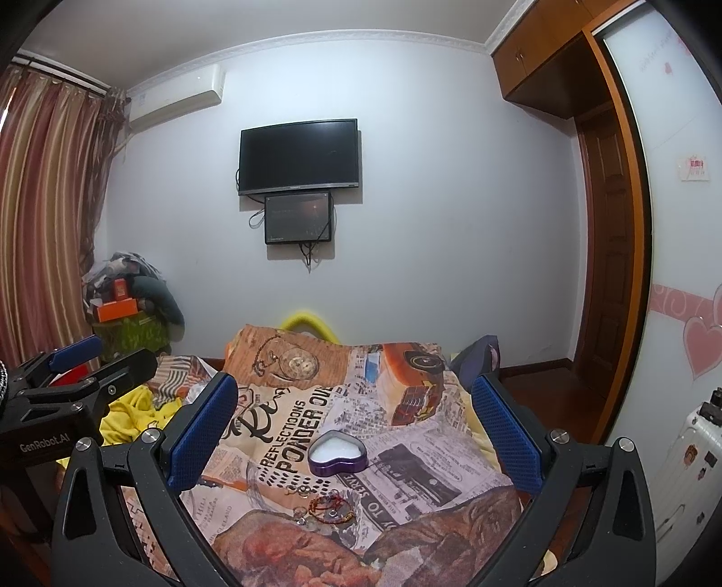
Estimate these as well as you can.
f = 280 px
Could you estimate how far the surface at (x=551, y=136) is from the camera?
Approximately 1.44 m.

Between the surface at (x=252, y=408) and the surface at (x=486, y=346), which is nearer the lens?
Should be the surface at (x=252, y=408).

How far is the surface at (x=398, y=264) from me, looking through this camera?
Its depth is about 1.65 m.

distance camera the surface at (x=312, y=531)
The surface at (x=312, y=531) sits about 0.27 m away.

Estimate depth: the surface at (x=350, y=139).
It's roughly 1.45 m from the lens.

the depth at the surface at (x=350, y=62)?
Roughly 1.39 m.

